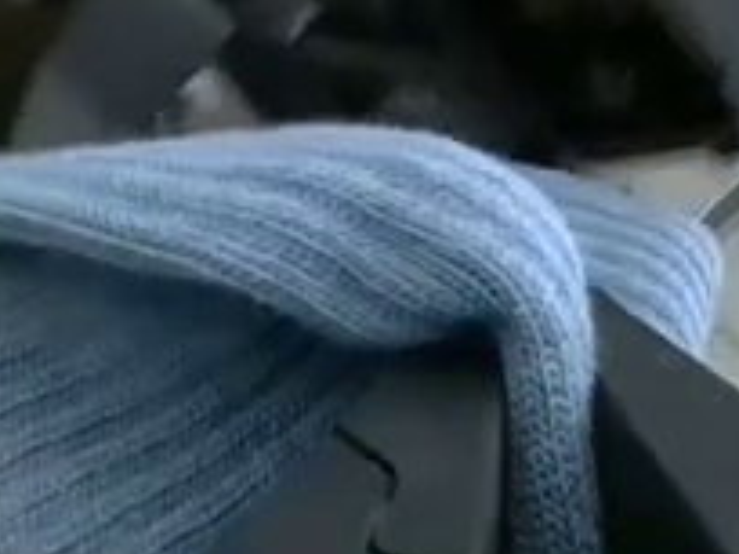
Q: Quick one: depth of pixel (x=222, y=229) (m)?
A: Approx. 0.093 metres
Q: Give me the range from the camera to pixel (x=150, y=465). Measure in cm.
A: Approx. 10.1 centimetres
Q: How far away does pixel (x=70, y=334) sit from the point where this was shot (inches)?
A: Approx. 4.1 inches
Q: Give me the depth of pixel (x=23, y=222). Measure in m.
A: Approx. 0.098 metres
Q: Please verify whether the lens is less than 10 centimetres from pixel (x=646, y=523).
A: Yes
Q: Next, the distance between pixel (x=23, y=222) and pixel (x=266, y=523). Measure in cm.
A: Approx. 4.3 centimetres
